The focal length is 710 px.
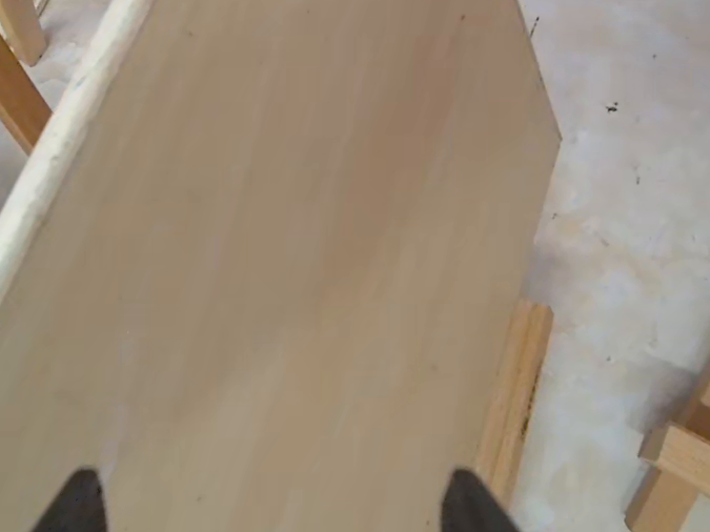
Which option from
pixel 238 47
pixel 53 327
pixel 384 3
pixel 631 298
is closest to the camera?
pixel 53 327

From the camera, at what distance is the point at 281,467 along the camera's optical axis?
0.209 m

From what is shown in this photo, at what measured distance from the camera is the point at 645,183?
464 millimetres

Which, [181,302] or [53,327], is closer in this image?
[53,327]

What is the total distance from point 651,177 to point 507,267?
15.7 centimetres

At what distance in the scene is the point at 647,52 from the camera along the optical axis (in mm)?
481

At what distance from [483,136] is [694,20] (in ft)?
0.904

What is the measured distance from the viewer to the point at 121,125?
0.125m

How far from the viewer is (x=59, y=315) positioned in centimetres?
12.4

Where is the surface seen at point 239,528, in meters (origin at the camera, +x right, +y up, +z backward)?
(-0.031, -0.061, -0.197)

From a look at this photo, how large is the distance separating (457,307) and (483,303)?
0.114 feet

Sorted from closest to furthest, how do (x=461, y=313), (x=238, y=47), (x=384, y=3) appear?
1. (x=238, y=47)
2. (x=384, y=3)
3. (x=461, y=313)

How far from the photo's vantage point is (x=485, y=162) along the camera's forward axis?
12.12 inches

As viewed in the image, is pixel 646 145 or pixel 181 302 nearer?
pixel 181 302

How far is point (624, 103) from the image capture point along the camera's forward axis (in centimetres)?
47.3

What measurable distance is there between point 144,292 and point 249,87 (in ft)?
0.159

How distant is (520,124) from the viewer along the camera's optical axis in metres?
0.338

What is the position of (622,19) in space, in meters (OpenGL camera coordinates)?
(0.178, 0.158, -0.485)

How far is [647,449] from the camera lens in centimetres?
40.5

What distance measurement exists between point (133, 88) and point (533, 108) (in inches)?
10.42

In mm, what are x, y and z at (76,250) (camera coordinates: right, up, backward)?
(-50, 3, -124)

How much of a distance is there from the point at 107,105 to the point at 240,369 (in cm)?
7.8

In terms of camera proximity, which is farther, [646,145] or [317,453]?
[646,145]
